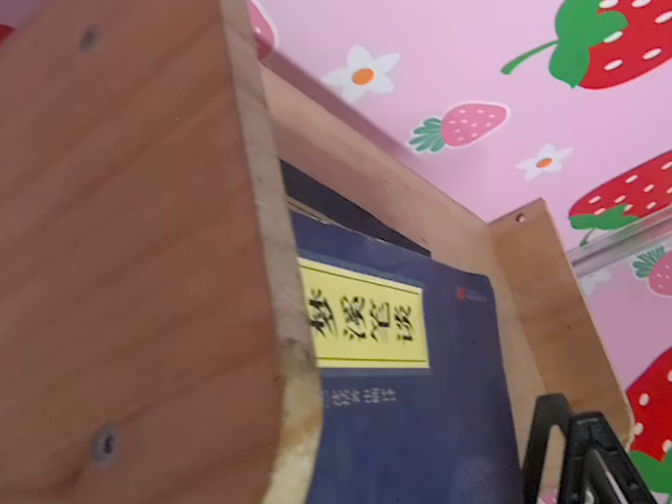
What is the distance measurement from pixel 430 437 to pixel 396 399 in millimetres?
26

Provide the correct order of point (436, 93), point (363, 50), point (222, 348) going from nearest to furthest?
point (222, 348) → point (363, 50) → point (436, 93)

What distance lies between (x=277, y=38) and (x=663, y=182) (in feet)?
1.878

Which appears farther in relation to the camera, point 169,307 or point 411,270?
point 411,270

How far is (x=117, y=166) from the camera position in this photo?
18.5 centimetres

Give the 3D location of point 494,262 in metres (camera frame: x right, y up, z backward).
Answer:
(0.132, -0.007, -0.501)

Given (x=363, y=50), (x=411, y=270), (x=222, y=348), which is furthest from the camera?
(x=363, y=50)

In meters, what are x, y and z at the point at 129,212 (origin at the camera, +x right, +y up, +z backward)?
(-0.058, 0.011, -0.177)

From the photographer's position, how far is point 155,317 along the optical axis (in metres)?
0.162

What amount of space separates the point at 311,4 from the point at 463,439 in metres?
0.293

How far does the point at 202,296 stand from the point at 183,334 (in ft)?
0.033

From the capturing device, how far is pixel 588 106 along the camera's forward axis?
0.585 metres

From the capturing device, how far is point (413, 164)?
0.615 m

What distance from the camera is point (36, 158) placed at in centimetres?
21.3

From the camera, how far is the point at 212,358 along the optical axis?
147 mm

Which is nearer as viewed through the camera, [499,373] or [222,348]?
[222,348]

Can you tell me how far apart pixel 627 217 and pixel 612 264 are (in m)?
0.079

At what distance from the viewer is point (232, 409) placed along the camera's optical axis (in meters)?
0.141

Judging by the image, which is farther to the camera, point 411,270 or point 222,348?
point 411,270

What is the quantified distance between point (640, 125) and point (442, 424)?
52.0 centimetres

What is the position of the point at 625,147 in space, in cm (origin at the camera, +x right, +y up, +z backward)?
(33.0, 11.2, -66.7)

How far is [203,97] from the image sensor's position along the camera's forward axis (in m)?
0.169

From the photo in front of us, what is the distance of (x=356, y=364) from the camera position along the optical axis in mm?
203
